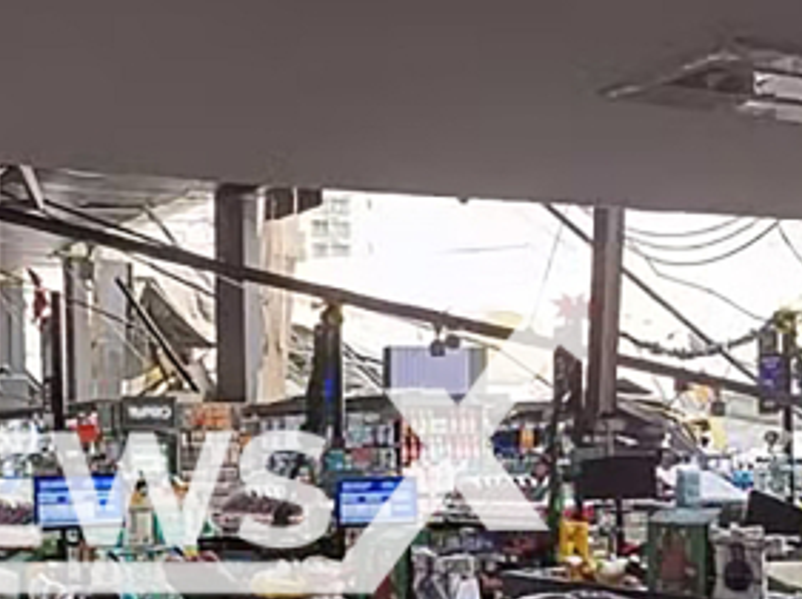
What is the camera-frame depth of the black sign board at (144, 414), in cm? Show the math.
Opposite edges: (119, 414), (177, 414)
Physical size across the view ≈ 36.8 cm
Size in the image = 177 - 119 = 58 px
Focal length ≈ 1400 px
Distance = focal length * physical size / size in the image = 1400 * 36.8 / 58 = 888.3 cm
